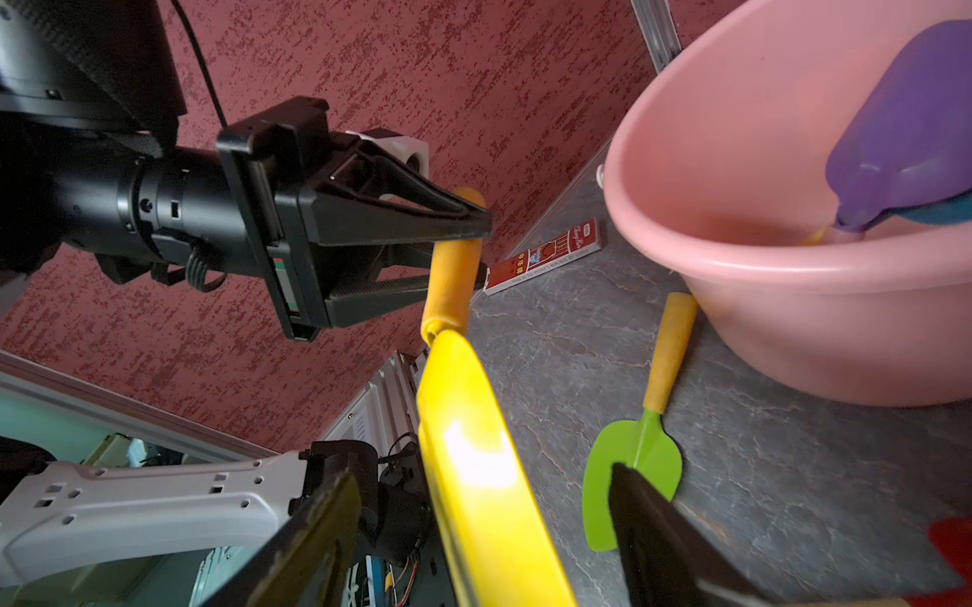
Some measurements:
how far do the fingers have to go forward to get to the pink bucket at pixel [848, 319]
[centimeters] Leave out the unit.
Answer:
7.0
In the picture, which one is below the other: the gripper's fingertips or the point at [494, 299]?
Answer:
the gripper's fingertips
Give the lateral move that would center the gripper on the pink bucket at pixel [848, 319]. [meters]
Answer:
right 0.163
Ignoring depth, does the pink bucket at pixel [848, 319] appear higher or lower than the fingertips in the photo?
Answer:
higher
